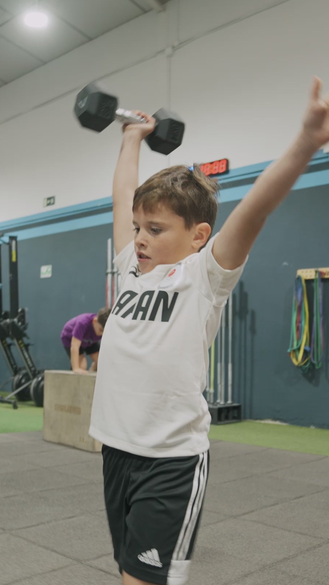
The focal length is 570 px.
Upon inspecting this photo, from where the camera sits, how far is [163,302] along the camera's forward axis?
1.13 metres

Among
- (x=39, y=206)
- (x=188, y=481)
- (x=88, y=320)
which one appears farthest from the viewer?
(x=39, y=206)

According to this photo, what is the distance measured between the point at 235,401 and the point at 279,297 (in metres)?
1.11

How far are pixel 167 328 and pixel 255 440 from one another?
3.49 meters

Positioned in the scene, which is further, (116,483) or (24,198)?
(24,198)

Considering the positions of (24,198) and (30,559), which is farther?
(24,198)

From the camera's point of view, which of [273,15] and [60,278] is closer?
[273,15]

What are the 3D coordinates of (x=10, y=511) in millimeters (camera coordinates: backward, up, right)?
(-2495, -945, -664)

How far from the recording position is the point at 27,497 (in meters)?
2.72

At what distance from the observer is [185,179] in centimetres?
120

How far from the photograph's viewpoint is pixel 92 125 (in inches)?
59.1

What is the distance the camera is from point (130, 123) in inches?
60.2

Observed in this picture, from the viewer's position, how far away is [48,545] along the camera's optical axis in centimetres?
209

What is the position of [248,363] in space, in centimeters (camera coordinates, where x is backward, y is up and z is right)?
(-547, -68, 81)

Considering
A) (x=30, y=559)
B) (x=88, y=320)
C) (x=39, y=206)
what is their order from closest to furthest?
(x=30, y=559) → (x=88, y=320) → (x=39, y=206)

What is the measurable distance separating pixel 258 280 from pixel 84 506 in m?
3.30

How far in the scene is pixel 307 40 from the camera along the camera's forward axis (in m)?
5.16

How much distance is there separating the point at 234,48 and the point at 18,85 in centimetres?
381

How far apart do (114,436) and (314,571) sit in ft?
3.75

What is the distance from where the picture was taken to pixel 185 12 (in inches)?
244

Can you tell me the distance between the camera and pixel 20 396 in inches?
262

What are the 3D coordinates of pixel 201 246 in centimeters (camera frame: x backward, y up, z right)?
(-125, 10, 8)

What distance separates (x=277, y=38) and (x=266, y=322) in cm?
271
